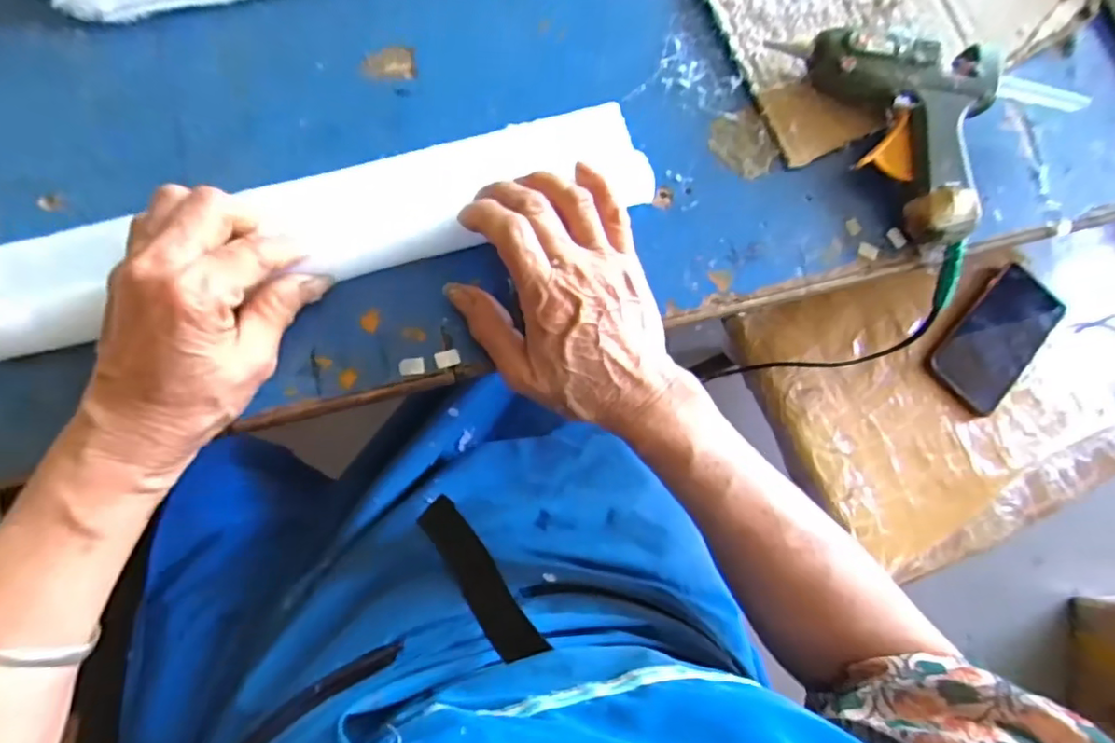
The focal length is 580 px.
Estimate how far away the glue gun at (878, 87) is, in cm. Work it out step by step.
Endpoints: (769, 48), (990, 50)
Actual size ≈ 12.9 cm
Size in pixels = √((990 − 769)² + (50 − 48)²) = 221 px
Distance from the camera = focal length × actual size / size in pixels = 580 × 12.9 / 221 = 33.9 cm
